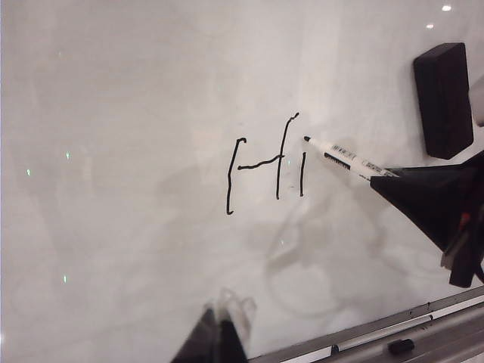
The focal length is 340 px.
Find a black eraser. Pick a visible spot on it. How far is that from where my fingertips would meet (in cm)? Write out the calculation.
Where the fingertips would meet: pixel (214, 320), depth ≈ 9.5 cm
Black eraser: pixel (441, 68), depth ≈ 36.0 cm
Ahead = object depth - fingertip depth = 36.0 - 9.5 = 26.5 cm
Right of the fingertips ≈ 21.1 cm
Down from the fingertips ≈ -15.7 cm
Total distance = √(ahead² + right² + down²) = √(26.5² + 21.1² + (-15.7)²) = 37.3 cm
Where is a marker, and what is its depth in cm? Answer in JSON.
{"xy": [331, 151], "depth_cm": 33.0}
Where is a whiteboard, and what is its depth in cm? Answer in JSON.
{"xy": [130, 97], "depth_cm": 26.9}
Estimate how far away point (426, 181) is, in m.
0.27
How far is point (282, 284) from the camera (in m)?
0.39
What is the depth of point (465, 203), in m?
0.23
